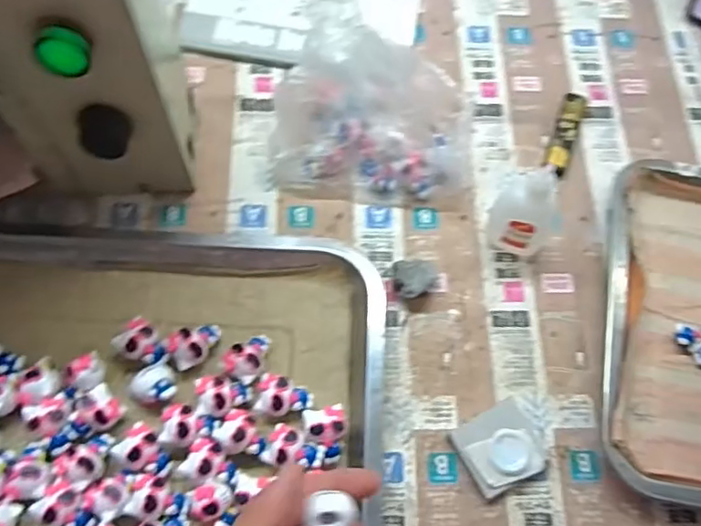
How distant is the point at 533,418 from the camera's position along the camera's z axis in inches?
15.39

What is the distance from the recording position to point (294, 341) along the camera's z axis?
0.410 metres

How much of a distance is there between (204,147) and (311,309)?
0.163 metres

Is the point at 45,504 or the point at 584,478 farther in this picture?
the point at 584,478

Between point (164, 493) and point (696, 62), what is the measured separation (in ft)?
1.829

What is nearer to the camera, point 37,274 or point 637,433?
point 637,433

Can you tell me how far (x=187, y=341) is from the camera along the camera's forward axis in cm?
38.7

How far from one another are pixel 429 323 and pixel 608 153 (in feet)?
0.715

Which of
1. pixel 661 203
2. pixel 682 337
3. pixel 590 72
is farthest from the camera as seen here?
pixel 590 72

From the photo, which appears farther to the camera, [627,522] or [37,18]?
[627,522]

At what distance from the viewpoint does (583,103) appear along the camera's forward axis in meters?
0.516

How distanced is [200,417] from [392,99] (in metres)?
0.261

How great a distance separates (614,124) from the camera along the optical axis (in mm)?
513

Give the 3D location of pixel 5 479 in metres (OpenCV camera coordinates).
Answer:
(-0.205, 0.130, 0.346)

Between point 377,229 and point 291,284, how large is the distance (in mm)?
79

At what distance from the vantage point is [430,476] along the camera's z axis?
37.3cm

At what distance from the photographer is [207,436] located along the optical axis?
365 millimetres

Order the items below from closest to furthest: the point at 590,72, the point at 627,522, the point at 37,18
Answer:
the point at 37,18 → the point at 627,522 → the point at 590,72

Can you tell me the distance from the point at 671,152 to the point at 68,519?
521 mm

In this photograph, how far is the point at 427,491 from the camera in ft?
1.205

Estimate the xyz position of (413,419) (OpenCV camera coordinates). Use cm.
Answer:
(4.3, 10.7, 38.9)

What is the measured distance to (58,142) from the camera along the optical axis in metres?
0.399

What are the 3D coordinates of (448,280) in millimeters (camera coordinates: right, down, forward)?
(73, 16, 441)
